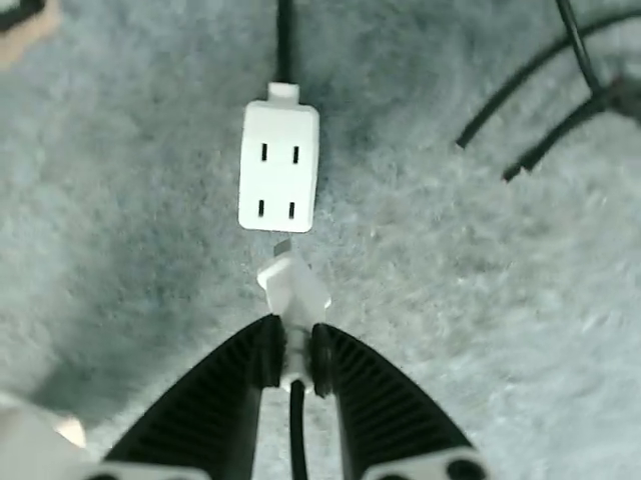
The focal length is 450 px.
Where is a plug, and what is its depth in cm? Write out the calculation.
Position in the image: (278, 152)
Endpoints: (274, 230), (284, 83)
Apparent size = √((284 − 274)² + (230 − 83)²) = 147 px
Actual size ≈ 5.6 cm
Depth = focal length × actual size ÷ apparent size = 450 × 5.6 ÷ 147 = 17.1 cm
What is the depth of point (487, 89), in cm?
19.1
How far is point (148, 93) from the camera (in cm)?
17.4
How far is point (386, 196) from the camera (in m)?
0.201
